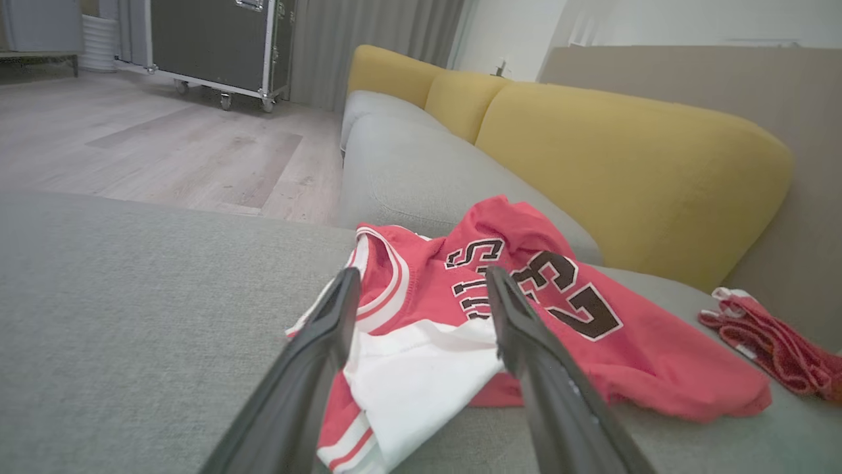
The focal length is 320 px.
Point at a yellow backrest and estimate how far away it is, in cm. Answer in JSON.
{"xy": [665, 173], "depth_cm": 67.7}
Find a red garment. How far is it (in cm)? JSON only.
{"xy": [755, 341], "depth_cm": 35.4}
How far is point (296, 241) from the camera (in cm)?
31.2
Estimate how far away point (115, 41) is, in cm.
209.7
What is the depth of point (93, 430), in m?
0.132
